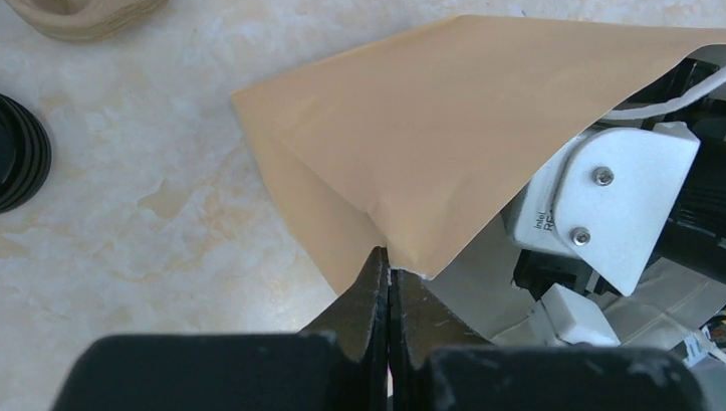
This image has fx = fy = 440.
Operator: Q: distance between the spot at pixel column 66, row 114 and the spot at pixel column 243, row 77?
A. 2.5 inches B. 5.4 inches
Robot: B. 5.4 inches
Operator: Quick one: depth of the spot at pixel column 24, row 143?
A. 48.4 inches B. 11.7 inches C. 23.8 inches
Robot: B. 11.7 inches
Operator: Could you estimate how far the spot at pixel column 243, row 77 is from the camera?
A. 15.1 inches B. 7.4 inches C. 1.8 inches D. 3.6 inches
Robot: A. 15.1 inches
